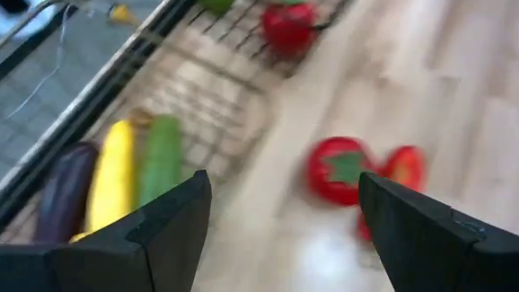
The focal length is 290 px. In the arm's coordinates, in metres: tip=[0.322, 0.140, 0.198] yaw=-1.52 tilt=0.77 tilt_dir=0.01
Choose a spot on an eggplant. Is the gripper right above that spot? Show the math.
Eggplant: at (63, 195)
Going straight down, the gripper lands at: (264, 234)
Error right in the picture: about -0.186 m
Error up in the picture: about 0.029 m
Picture right, in the arm's axes = (cos(yaw), sin(yaw)) = (cos(-1.52), sin(-1.52)) = (0.051, -0.999)
Picture up, in the arm's axes = (-sin(yaw), cos(yaw)) = (0.999, 0.051)
Move = error right * picture right + error up * picture up = -0.186 * (0.051, -0.999) + 0.029 * (0.999, 0.051) = (0.019, 0.187) m
New position = tip + move = (0.322, 0.140) + (0.019, 0.187) = (0.341, 0.327) m
Distance to move = sqrt(0.019^2 + 0.187^2) = 0.188 m
Lined up (within 0.02 m)? 0.188 >= 0.02, so no
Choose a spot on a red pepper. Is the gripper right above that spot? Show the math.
Red pepper: at (404, 168)
Going straight down, the gripper lands at: (264, 234)
Error right in the picture: about 0.142 m
Error up in the picture: about 0.060 m
Picture right, in the arm's axes = (cos(yaw), sin(yaw)) = (cos(-1.52), sin(-1.52)) = (0.051, -0.999)
Picture up, in the arm's axes = (-sin(yaw), cos(yaw)) = (0.999, 0.051)
Move = error right * picture right + error up * picture up = 0.142 * (0.051, -0.999) + 0.060 * (0.999, 0.051) = (0.067, -0.139) m
New position = tip + move = (0.322, 0.140) + (0.067, -0.139) = (0.389, 0.001) m
Distance to move = sqrt(0.067^2 + (-0.139)^2) = 0.154 m
Lined up (within 0.02 m)? 0.154 >= 0.02, so no
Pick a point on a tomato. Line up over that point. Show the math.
Tomato: at (338, 170)
Going straight down, the gripper lands at: (264, 234)
Error right in the picture: about 0.064 m
Error up in the picture: about 0.049 m
Picture right, in the arm's axes = (cos(yaw), sin(yaw)) = (cos(-1.52), sin(-1.52)) = (0.051, -0.999)
Picture up, in the arm's axes = (-sin(yaw), cos(yaw)) = (0.999, 0.051)
Move = error right * picture right + error up * picture up = 0.064 * (0.051, -0.999) + 0.049 * (0.999, 0.051) = (0.052, -0.061) m
New position = tip + move = (0.322, 0.140) + (0.052, -0.061) = (0.374, 0.079) m
Distance to move = sqrt(0.052^2 + (-0.061)^2) = 0.080 m
Lined up before the move (within 0.02 m)? 0.080 >= 0.02, so no
